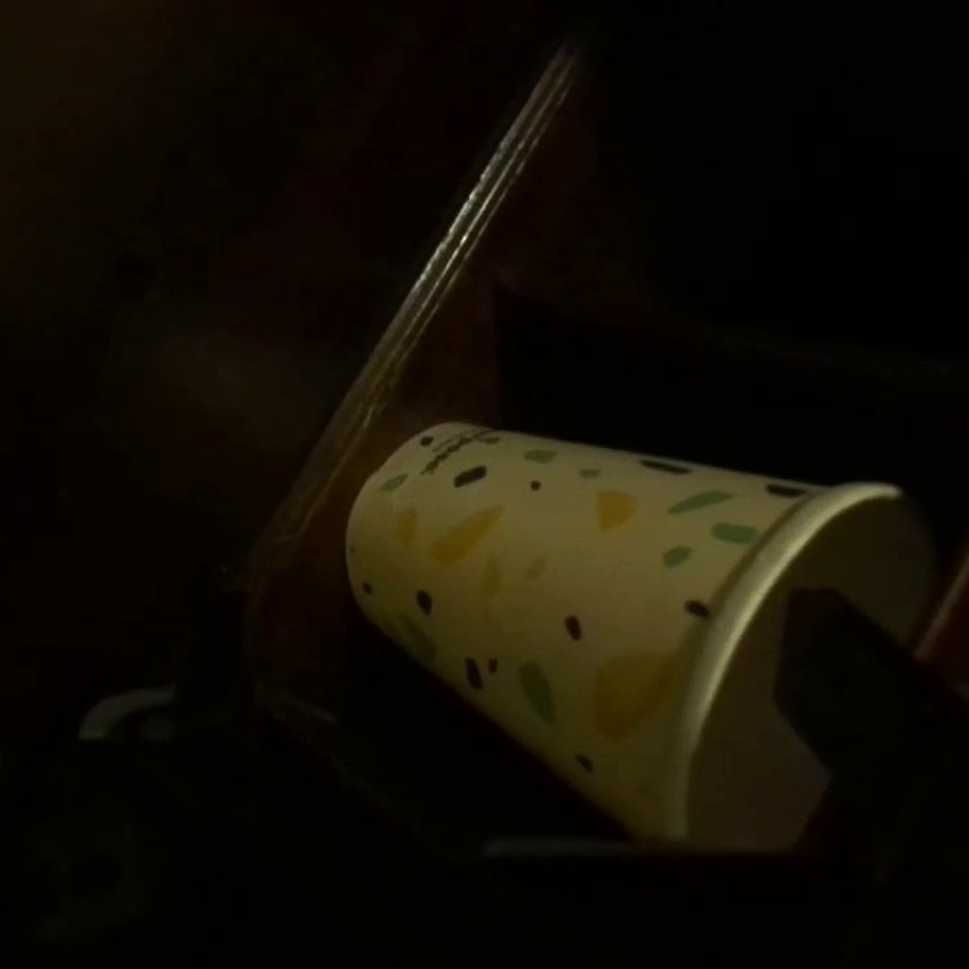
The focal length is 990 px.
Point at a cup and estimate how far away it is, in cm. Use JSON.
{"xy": [573, 569], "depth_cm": 18.7}
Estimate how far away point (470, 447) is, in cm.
23.5
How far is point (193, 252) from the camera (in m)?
0.207
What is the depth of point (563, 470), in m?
0.208
